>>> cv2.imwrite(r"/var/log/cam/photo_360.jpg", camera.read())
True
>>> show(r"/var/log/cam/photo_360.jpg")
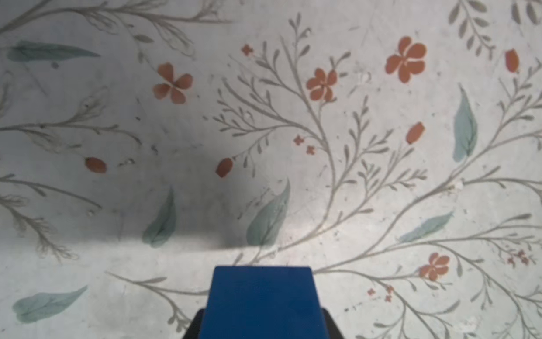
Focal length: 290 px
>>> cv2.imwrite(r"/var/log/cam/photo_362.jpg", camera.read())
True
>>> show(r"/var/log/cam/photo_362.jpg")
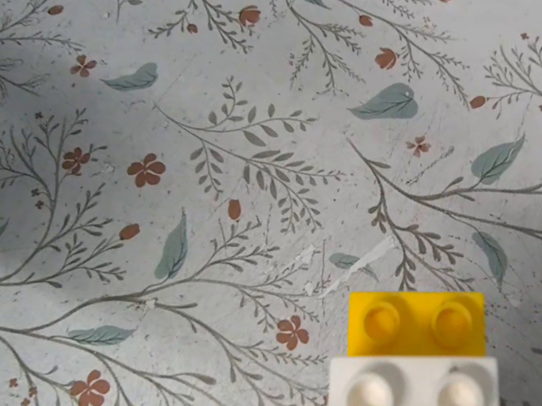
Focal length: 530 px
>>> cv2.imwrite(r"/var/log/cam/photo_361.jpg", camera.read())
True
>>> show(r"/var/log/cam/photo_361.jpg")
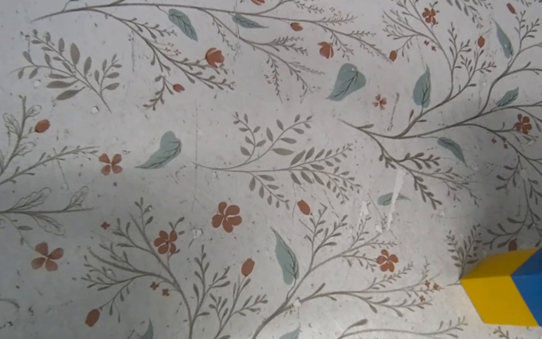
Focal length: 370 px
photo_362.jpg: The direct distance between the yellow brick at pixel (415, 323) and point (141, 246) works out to 19 cm.
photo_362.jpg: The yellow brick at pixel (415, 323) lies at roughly 10 cm from the camera.
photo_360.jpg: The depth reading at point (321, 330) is 7 cm.
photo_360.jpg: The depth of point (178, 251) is 13 cm.
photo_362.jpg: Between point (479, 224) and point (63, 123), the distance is 21 cm.
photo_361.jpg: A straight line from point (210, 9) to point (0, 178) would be 15 cm long.
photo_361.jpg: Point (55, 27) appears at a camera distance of 22 cm.
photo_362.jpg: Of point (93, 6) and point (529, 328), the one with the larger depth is point (93, 6).
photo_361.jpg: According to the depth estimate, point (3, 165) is 19 cm from the camera.
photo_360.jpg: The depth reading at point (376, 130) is 13 cm.
